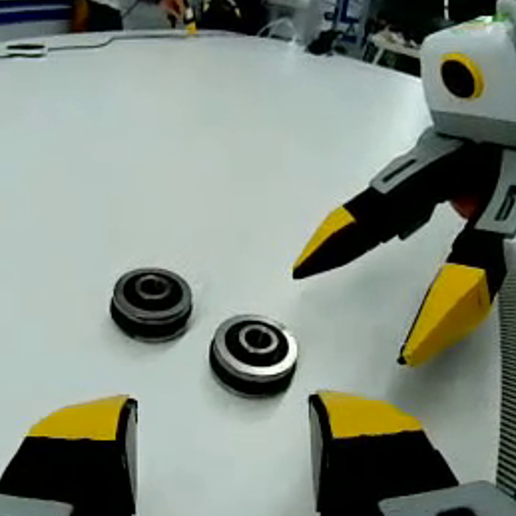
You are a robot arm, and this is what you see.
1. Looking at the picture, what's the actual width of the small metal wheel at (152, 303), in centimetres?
4 centimetres.
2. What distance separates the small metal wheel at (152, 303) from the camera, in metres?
0.21 metres.
